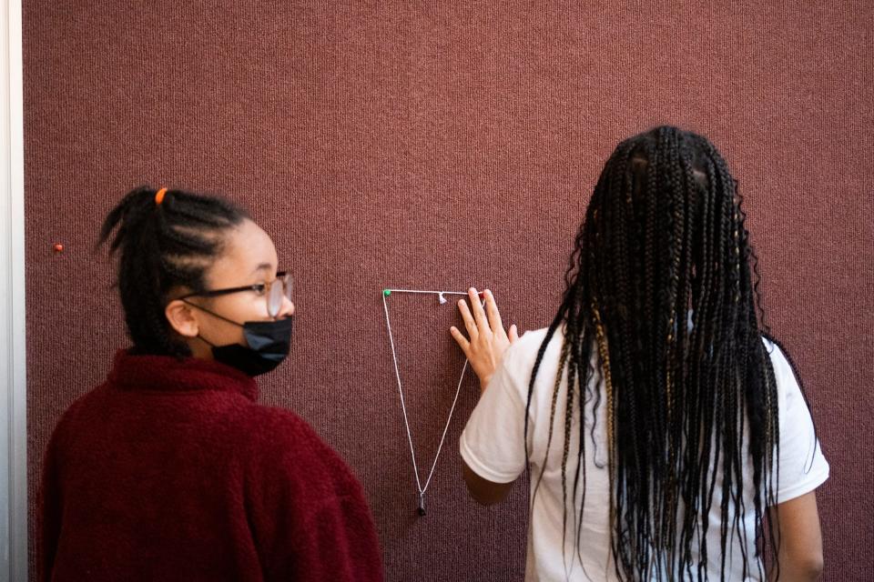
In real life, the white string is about 14.4 inches long.
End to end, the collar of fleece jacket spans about 6.4 inches.
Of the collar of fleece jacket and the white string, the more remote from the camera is the white string.
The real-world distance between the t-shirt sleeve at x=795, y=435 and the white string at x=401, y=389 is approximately 25.8 inches.
